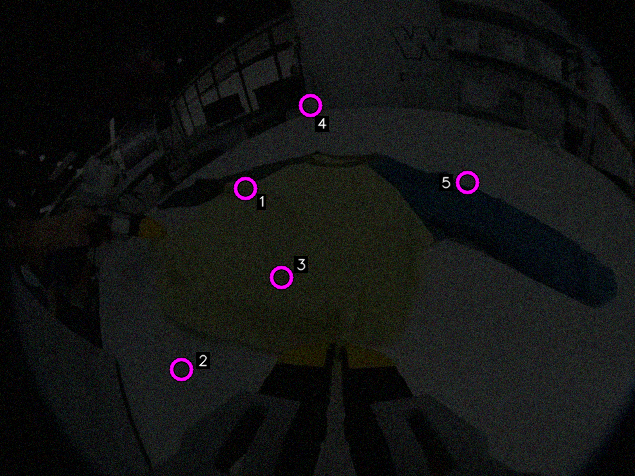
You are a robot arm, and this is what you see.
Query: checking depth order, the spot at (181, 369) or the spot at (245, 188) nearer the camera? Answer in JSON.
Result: {"estimate": "spot at (181, 369)"}
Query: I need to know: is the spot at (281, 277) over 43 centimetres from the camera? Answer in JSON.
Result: {"estimate": false}
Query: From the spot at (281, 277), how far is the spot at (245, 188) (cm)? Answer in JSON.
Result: {"estimate_cm": 21.1}
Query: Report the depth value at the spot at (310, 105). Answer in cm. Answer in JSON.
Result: {"estimate_cm": 82.1}
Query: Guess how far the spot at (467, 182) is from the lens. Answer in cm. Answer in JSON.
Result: {"estimate_cm": 24.9}
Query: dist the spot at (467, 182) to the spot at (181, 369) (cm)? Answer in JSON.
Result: {"estimate_cm": 41.7}
